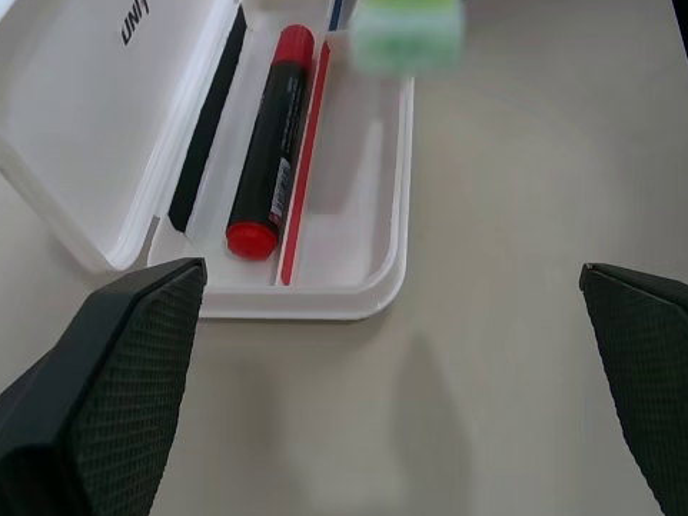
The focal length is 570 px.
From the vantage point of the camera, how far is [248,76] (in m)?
0.261

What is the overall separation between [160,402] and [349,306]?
0.327ft

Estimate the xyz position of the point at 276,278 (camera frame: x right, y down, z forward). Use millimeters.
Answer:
(-23, 7, 193)

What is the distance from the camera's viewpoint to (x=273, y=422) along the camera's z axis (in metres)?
0.171

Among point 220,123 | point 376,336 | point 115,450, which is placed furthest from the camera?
point 220,123

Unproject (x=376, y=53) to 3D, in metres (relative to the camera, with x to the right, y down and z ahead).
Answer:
(0.007, -0.045, 0.121)

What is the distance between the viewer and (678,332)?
7.3cm

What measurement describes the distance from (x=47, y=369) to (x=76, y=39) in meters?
0.134

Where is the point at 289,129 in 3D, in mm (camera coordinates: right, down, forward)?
(-21, -51, 221)

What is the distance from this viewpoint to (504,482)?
15.0cm

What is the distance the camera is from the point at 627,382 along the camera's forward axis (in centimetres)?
8.7

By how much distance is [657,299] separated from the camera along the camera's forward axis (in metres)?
0.078

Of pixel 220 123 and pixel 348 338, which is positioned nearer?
pixel 348 338

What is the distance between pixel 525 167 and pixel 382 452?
117 mm

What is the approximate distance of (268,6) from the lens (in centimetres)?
28.9

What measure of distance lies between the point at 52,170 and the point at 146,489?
10.6cm

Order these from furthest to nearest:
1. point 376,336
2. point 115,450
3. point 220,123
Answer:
point 220,123 > point 376,336 > point 115,450

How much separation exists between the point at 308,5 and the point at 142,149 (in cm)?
13.7

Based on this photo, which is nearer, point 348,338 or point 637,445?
point 637,445

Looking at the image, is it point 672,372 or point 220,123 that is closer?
point 672,372

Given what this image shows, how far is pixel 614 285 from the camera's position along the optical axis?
0.092m

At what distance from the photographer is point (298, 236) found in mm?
208

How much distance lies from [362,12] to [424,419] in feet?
0.365
